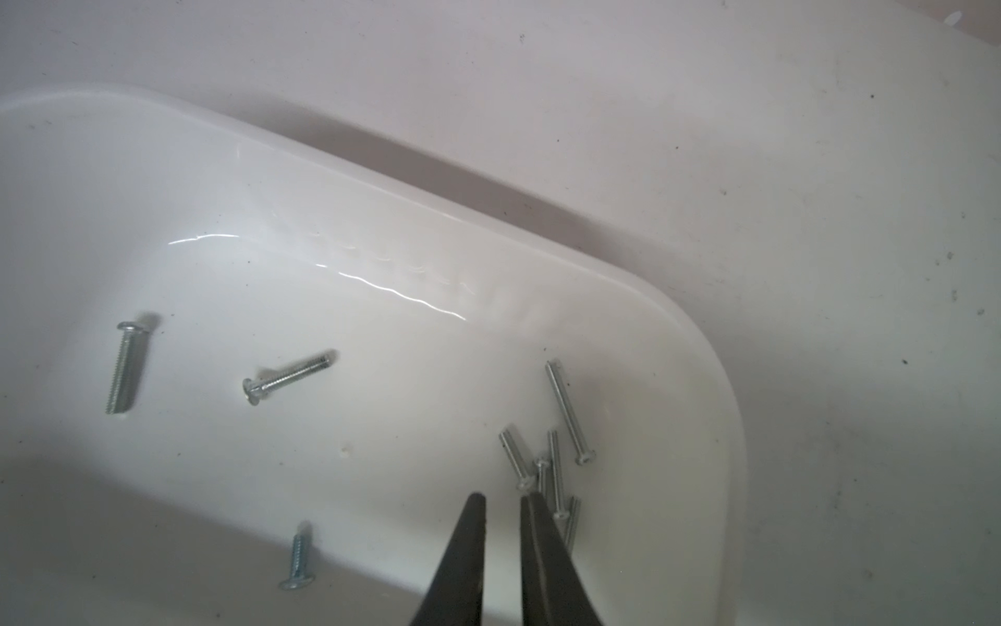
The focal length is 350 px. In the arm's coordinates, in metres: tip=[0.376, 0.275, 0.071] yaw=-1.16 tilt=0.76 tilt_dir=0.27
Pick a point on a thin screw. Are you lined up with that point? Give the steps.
Thin screw: at (585, 455)
Where the gripper would land, going straight down: (482, 477)
Gap right in the picture ≈ 0.046 m
Gap up in the picture ≈ 0.010 m
Picture right, in the arm's axes = (cos(yaw), sin(yaw)) = (cos(-1.16), sin(-1.16)) = (0.399, -0.917)
Picture up, in the arm's axes = (-sin(yaw), cos(yaw)) = (0.917, 0.399)
Move = gap right · picture right + gap up · picture up = 0.046 · (0.399, -0.917) + 0.010 · (0.917, 0.399) = (0.028, -0.038) m
Target = tip + move = (0.376, 0.275) + (0.028, -0.038) = (0.404, 0.237) m
Distance to move = √(0.028² + (-0.038)²) = 0.047 m
Lined up (within 0.02 m)? 0.047 ≥ 0.02, so no
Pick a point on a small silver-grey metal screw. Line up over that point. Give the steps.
Small silver-grey metal screw: at (126, 366)
Where the gripper would land, going straight down: (482, 477)
Gap right in the picture ≈ -0.147 m
Gap up in the picture ≈ 0.040 m
Picture right, in the arm's axes = (cos(yaw), sin(yaw)) = (cos(-1.16), sin(-1.16)) = (0.399, -0.917)
Picture up, in the arm's axes = (-sin(yaw), cos(yaw)) = (0.917, 0.399)
Move = gap right · picture right + gap up · picture up = -0.147 · (0.399, -0.917) + 0.040 · (0.917, 0.399) = (-0.022, 0.151) m
Target = tip + move = (0.376, 0.275) + (-0.022, 0.151) = (0.354, 0.426) m
Distance to move = √((-0.022)² + 0.151²) = 0.153 m
Lined up already (within 0.02 m)? 0.153 ≥ 0.02, so no
